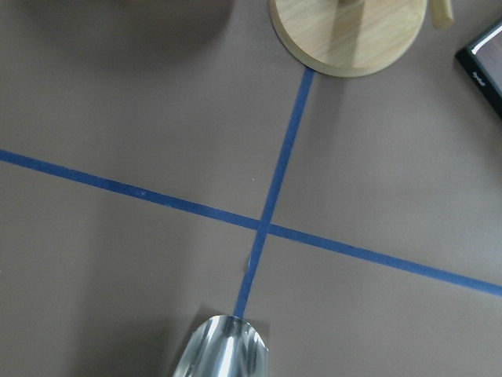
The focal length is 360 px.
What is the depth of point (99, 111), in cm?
33.9
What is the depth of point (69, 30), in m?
0.338
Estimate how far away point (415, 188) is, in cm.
35.5
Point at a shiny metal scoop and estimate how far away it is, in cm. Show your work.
Position in the image: (225, 347)
Edges: (187, 345), (264, 345)
Size in the image = 264 - 187 = 77 px
Real size ≈ 7.3 cm
Distance = focal length × real size / size in the image = 360 × 7.3 / 77 = 34.1 cm
